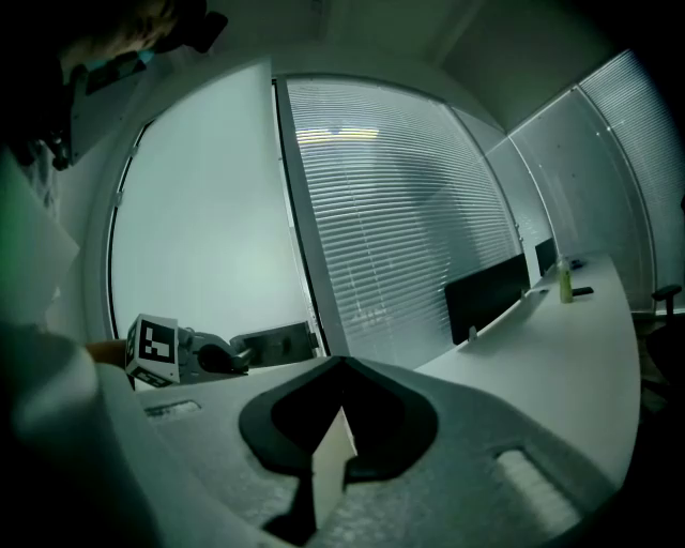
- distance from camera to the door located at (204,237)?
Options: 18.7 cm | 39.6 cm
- 39.6 cm
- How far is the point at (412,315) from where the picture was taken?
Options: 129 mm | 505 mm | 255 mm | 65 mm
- 505 mm
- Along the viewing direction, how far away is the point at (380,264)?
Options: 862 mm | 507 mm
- 507 mm
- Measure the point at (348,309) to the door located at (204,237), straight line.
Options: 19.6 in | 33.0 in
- 19.6 in
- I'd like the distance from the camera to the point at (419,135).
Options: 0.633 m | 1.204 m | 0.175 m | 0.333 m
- 0.633 m
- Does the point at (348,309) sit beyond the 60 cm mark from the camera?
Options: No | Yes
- No
